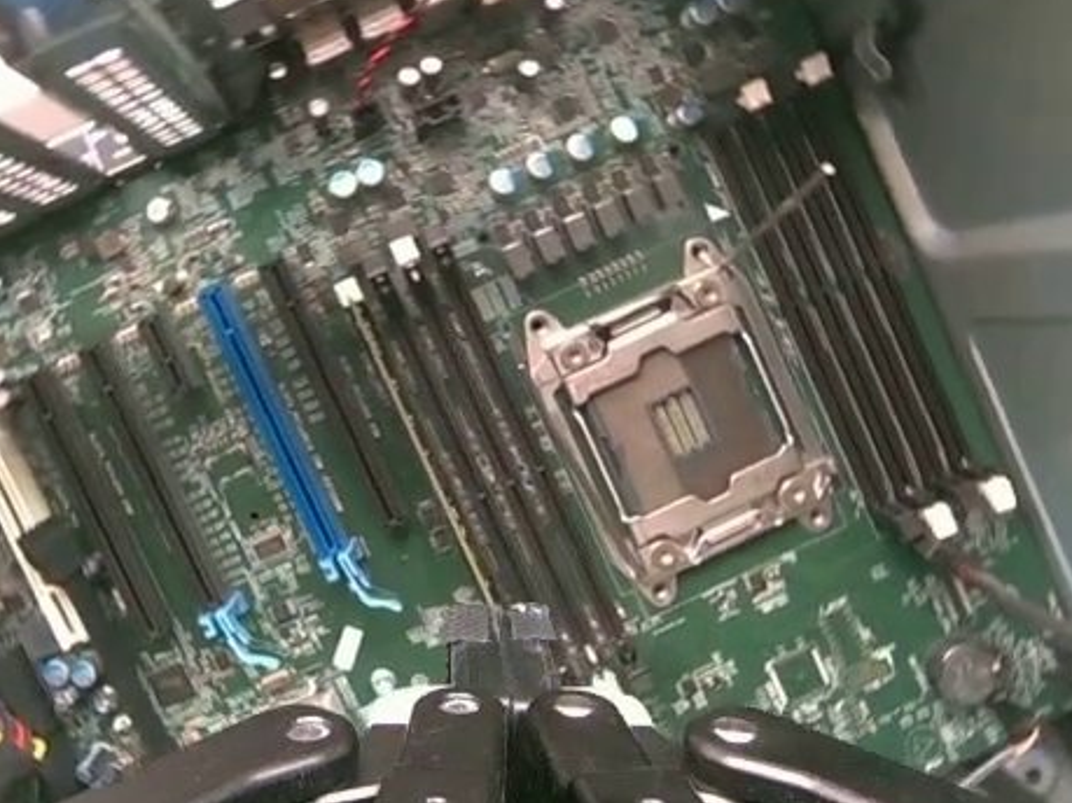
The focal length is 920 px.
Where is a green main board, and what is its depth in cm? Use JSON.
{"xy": [811, 626], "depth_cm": 29.9}
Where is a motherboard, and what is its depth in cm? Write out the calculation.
Position in the image: (557, 323)
Opposite edges: (47, 688), (909, 254)
Apparent size = √((909 - 47)² + (688 - 254)²) = 965 px
True size ≈ 30.7 cm
Depth = focal length × true size / apparent size = 920 × 30.7 / 965 = 29.3 cm
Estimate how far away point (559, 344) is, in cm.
29.0
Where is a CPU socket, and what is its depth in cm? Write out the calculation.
Position in the image: (676, 412)
Opposite edges: (626, 305), (739, 543)
Apparent size = √((739 - 626)² + (543 - 305)²) = 263 px
True size ≈ 8.4 cm
Depth = focal length × true size / apparent size = 920 × 8.4 / 263 = 29.4 cm
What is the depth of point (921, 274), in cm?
29.9
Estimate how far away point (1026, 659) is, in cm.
30.2
